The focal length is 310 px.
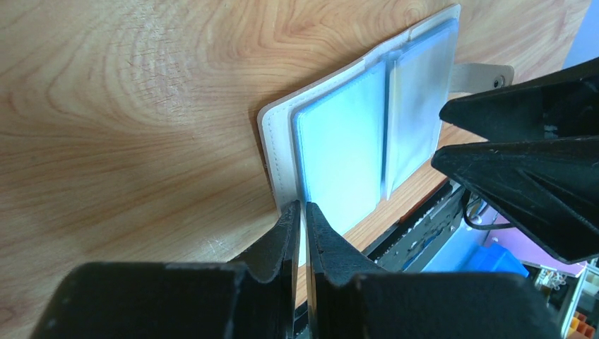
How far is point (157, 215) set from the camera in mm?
103

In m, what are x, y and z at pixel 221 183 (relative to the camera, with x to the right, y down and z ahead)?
(-0.032, 0.004, 0.117)

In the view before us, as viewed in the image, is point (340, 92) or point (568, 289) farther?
point (568, 289)

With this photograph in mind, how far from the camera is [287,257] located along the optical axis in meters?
0.083

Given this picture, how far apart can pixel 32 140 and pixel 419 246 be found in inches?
14.39

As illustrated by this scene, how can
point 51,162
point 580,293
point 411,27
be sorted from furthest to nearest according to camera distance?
point 580,293, point 411,27, point 51,162

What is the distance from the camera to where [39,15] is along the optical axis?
0.212ft

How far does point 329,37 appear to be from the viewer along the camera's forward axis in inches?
4.94

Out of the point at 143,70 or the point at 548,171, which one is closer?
the point at 143,70

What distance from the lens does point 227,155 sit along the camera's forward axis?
114 mm

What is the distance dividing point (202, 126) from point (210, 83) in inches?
0.57

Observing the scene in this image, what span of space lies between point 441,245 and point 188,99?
421 millimetres

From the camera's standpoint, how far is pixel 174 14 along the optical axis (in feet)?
0.271

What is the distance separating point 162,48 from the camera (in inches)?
3.30

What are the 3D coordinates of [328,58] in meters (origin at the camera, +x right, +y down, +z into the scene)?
(0.010, -0.049, 0.130)

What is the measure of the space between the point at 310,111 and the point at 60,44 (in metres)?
0.081

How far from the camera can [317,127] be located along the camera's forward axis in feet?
0.435
